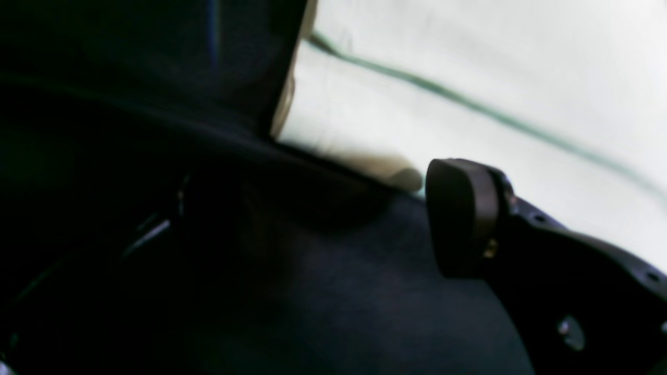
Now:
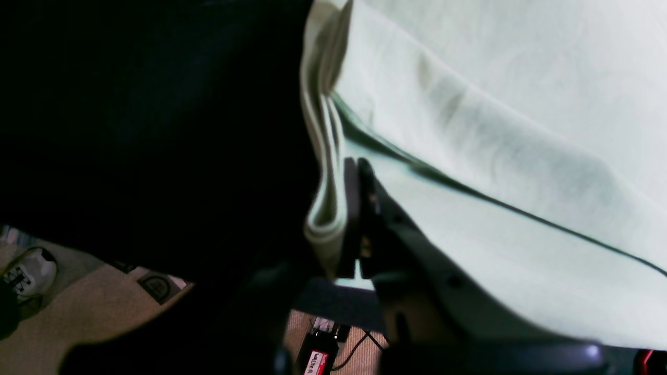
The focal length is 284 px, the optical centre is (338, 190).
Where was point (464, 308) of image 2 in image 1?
on the gripper
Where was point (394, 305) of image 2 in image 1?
on the gripper
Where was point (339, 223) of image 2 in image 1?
moved
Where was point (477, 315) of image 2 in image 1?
on the gripper
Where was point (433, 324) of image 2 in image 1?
on the gripper
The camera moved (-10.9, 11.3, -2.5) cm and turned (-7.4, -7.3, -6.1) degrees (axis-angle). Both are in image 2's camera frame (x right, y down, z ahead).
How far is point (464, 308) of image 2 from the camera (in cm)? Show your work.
Same point in image 1: it moves with the camera, so can't triangulate
Depth ≈ 5.6 cm
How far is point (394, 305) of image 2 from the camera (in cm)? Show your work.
Same point in image 1: it moves with the camera, so can't triangulate
Depth ≈ 8.1 cm
